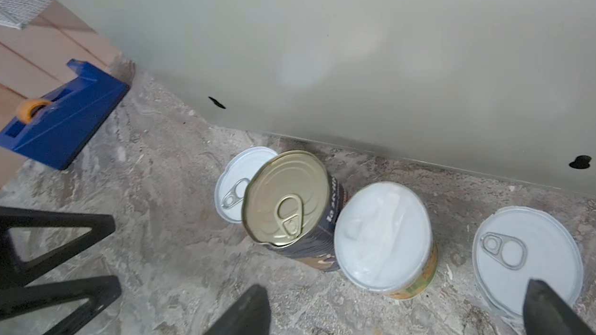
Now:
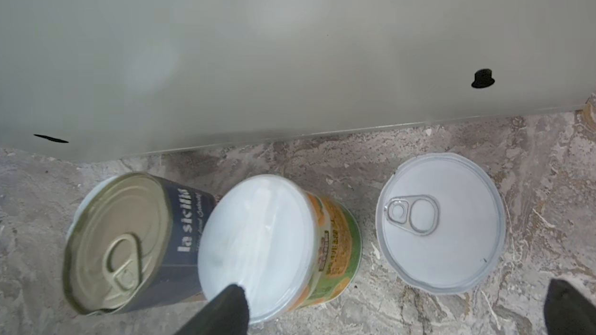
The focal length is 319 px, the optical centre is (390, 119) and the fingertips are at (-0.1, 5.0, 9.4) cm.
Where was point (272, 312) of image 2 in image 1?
[391, 287]
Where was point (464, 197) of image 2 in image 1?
[549, 250]
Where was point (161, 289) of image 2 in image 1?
[307, 243]
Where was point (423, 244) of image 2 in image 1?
[509, 276]
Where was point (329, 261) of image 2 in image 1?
[425, 266]
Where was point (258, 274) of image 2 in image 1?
[382, 256]
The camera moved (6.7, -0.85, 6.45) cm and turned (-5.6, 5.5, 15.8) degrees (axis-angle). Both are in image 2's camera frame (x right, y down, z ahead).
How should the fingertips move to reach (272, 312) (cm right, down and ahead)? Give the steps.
In image 1: (391, 287)
Lens distortion: small
With the camera's turn undone = (391, 287) rotated by (5.6, -5.5, -15.8) degrees = (401, 247)
Disparity in x = 401 - 272 = 129 px
Pixels from centre = 401 - 390 = 11 px
Depth = (focal length * move right - pixels from centre * move ahead) / disparity = (319 * 6.7 - 11 * 6.45) / 129 = (2137.3 - 70.95) / 129 = 2066.35 / 129 = 16.0 cm
Right of the camera ≈ -5.9 cm
Down from the camera ≈ 9.1 cm
Offset = (right, down, depth) - fingertips = (-5.9, 9.1, 16.0) - (-0.1, 5.0, 9.4) = (-5.8, 4.1, 6.6) cm
Between the fingers? no
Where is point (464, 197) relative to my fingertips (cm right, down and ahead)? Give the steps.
In image 1: (549, 250)
Lens distortion: small
With the camera's turn undone = (549, 250) rotated by (5.6, -5.5, -15.8) degrees = (532, 170)
Disparity in x = 532 - 464 = 68 px
Pixels from centre = 532 - 390 = 142 px
Depth = (focal length * move right - pixels from centre * move ahead) / disparity = (319 * 6.7 - 142 * 6.45) / 68 = (2137.3 - 915.9) / 68 = 1221.4 / 68 = 18.0 cm
Right of the camera ≈ 4.2 cm
Down from the camera ≈ 4.1 cm
Offset = (right, down, depth) - fingertips = (4.2, 4.1, 18.0) - (-0.1, 5.0, 9.4) = (4.3, -0.9, 8.6) cm
Between the fingers? no
